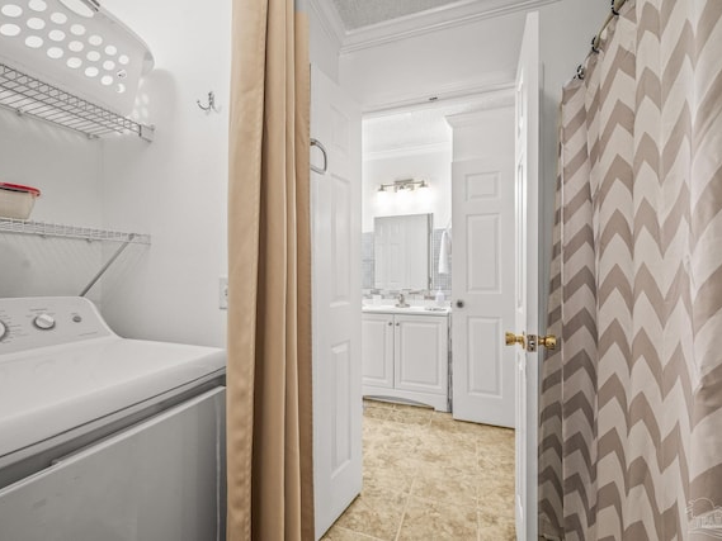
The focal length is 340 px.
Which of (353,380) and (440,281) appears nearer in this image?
(353,380)

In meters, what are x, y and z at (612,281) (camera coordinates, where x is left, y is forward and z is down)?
(-0.75, 1.06, 0.03)

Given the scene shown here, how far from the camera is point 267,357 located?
1.04 meters

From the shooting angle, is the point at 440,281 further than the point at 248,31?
Yes

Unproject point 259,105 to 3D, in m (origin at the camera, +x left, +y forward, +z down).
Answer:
(0.30, 1.00, -0.48)

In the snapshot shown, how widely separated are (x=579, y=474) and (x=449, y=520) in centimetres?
69

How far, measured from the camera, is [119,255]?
55.6 inches

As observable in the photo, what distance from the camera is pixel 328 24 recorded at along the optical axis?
1.81 m

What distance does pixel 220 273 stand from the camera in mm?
1255

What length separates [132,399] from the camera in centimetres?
73

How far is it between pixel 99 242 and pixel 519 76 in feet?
6.46

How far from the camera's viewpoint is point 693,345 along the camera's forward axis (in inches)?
21.8

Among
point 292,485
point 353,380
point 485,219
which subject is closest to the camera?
point 292,485

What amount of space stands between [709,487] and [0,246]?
72.8 inches

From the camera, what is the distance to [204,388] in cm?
102

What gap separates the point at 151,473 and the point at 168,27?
1549mm

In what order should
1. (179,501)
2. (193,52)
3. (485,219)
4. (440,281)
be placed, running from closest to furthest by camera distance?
1. (179,501)
2. (193,52)
3. (485,219)
4. (440,281)

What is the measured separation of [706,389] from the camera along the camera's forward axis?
51cm

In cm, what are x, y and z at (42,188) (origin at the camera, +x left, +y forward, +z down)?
(118, 123, -30)

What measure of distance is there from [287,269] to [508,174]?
2300 mm

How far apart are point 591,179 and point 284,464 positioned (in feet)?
4.92

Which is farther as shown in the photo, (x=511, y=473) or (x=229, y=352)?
(x=511, y=473)

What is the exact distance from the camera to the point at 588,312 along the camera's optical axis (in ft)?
4.59
